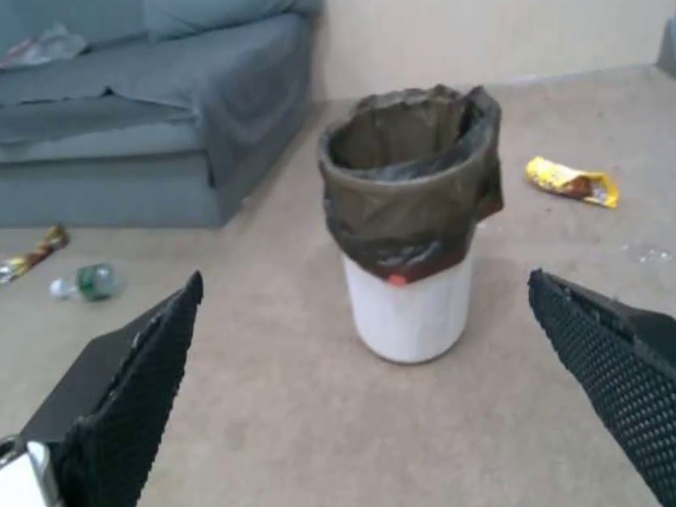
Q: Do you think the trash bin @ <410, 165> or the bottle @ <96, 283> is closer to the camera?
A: the trash bin
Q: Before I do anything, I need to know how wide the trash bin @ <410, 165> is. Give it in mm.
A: 208 millimeters
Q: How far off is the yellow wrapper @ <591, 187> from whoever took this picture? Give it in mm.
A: 879 millimeters
